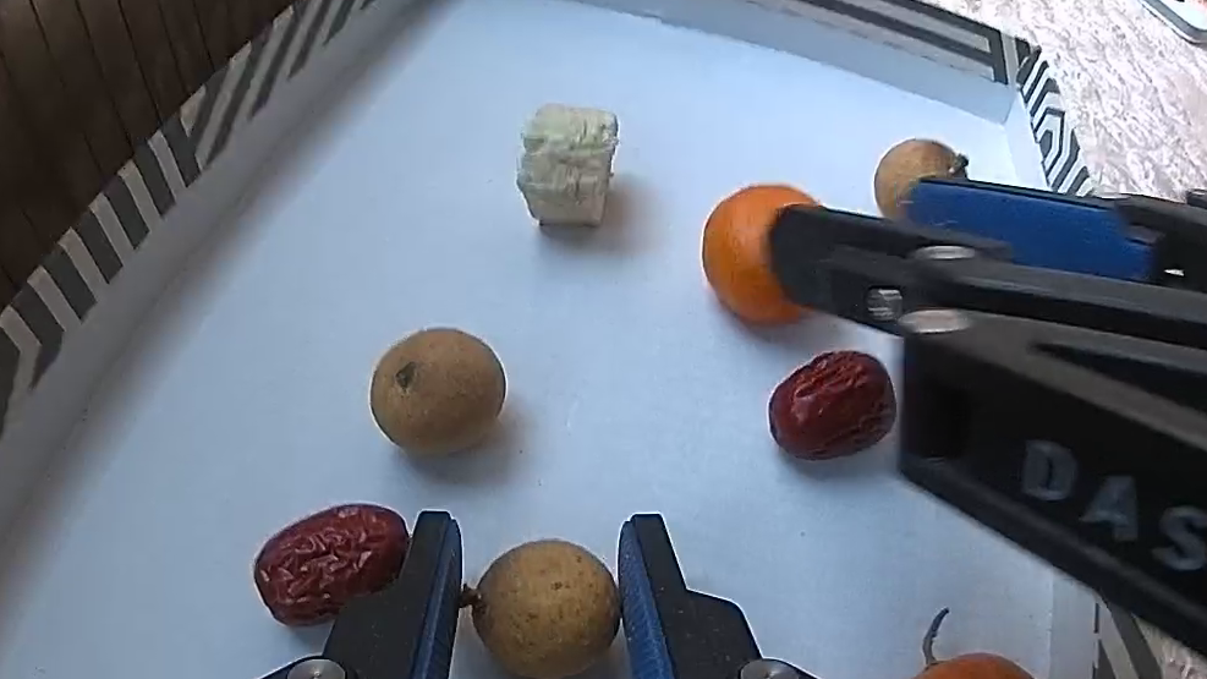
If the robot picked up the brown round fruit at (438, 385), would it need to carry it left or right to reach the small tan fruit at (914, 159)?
right
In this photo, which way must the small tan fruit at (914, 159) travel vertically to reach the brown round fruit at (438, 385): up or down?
down
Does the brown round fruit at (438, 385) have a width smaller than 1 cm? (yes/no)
no
